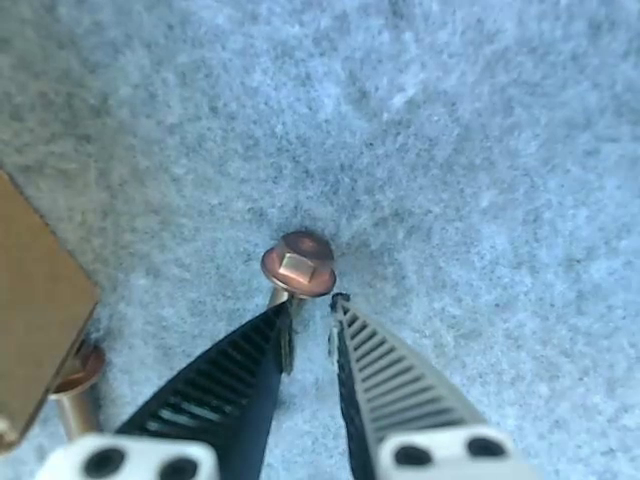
At what distance from the camera does the copper bolt seen at <297, 266> appear? Answer in a sentence.
The distance between the lens and the copper bolt seen at <297, 266> is 11.5 cm.
I'd like the distance from the camera to pixel <36, 389>. Tell me briefly.
Pixel <36, 389> is at a depth of 9.4 cm.
Let me check the distance from the copper bolt seen at <297, 266> to pixel <105, 284>. Answer in a sentence.
The distance of the copper bolt seen at <297, 266> from pixel <105, 284> is about 5.7 cm.
How far is pixel <25, 229> to pixel <32, 82>? Tell me briefly.
The 3D distance between pixel <25, 229> and pixel <32, 82> comes to 3.6 cm.
Which object has the greater depth, pixel <105, 284> or pixel <360, 435>? Answer in a sentence.
In terms of distance to the camera, between pixel <105, 284> and pixel <360, 435> the larger belongs to pixel <105, 284>.
Who is nearer to the camera, pixel <32, 82> or pixel <195, 267>? Answer in a sentence.
Weighing pixel <32, 82> against pixel <195, 267> for camera distance, the nearer is pixel <32, 82>.
What distance is there between pixel <360, 435> and pixel <195, 267>? Answer in a sentence.
The direct distance between pixel <360, 435> and pixel <195, 267> works out to 6.6 cm.
Pixel <52, 30> and pixel <36, 389>: distance? Answer in a sentence.
The segment joining pixel <52, 30> and pixel <36, 389> has a length of 7.6 cm.
